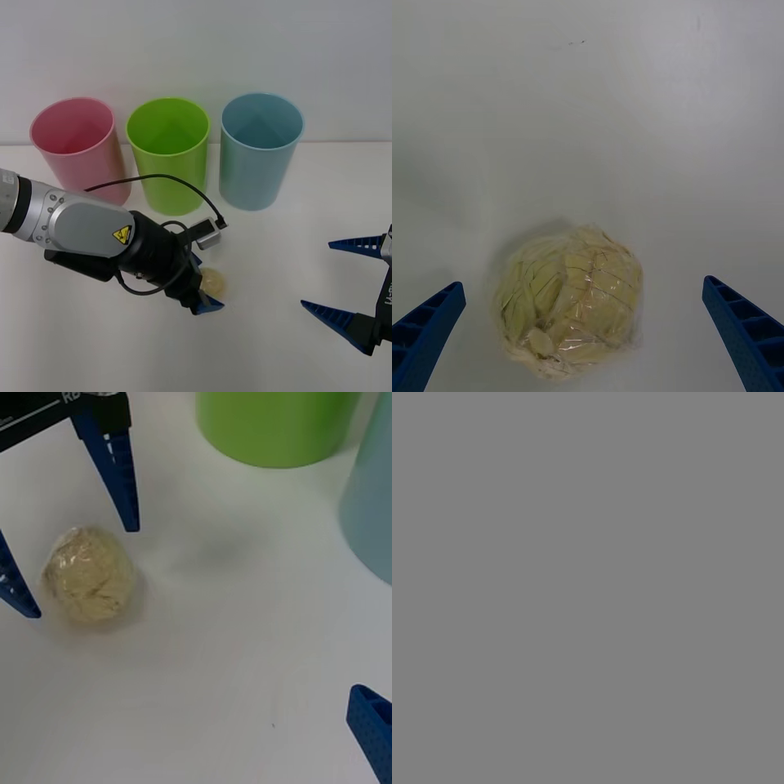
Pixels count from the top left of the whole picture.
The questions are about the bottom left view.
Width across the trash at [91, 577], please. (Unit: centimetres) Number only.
5.9
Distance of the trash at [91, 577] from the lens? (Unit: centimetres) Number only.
33.6
